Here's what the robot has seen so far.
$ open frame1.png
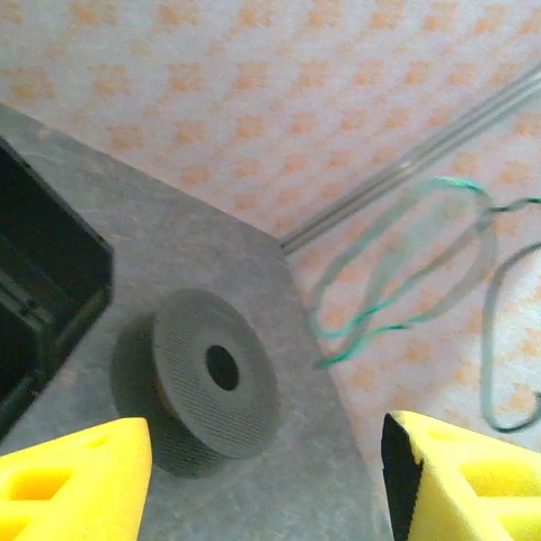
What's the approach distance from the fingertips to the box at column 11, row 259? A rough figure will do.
I'd say 311 millimetres.
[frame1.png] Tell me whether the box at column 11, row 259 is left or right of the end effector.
Left.
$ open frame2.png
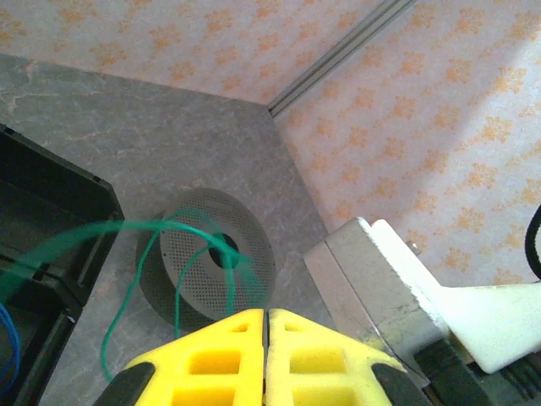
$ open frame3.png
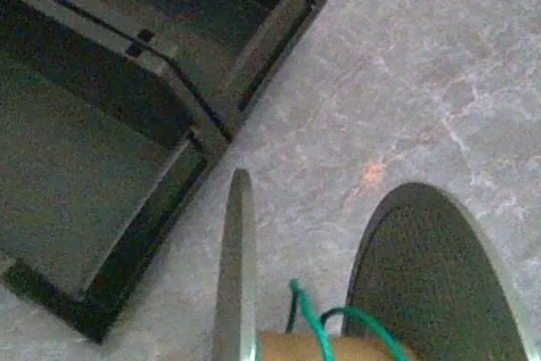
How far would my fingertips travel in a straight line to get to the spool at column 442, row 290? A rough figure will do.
114 millimetres, roughly.
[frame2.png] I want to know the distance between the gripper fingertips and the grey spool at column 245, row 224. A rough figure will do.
Roughly 434 millimetres.
